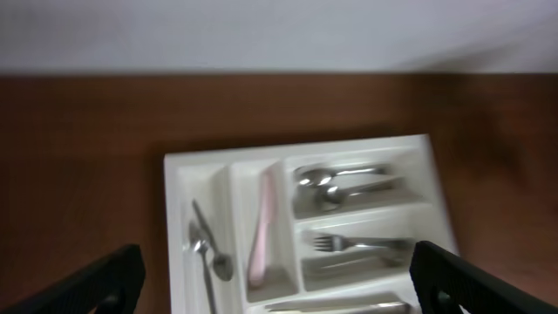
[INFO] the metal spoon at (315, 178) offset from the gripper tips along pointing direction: 0.365 meters
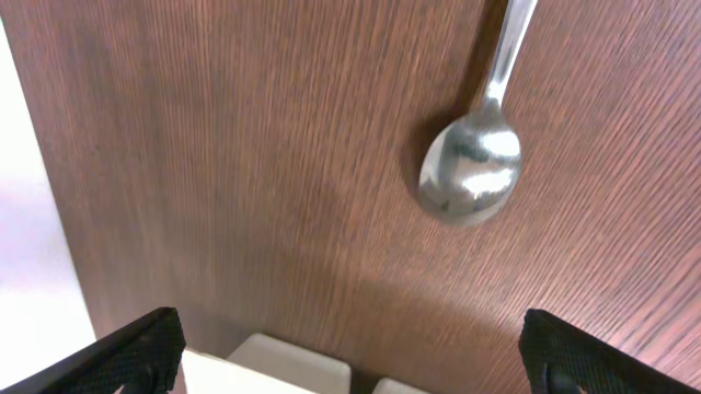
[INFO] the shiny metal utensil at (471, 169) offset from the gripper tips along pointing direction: 0.083 meters
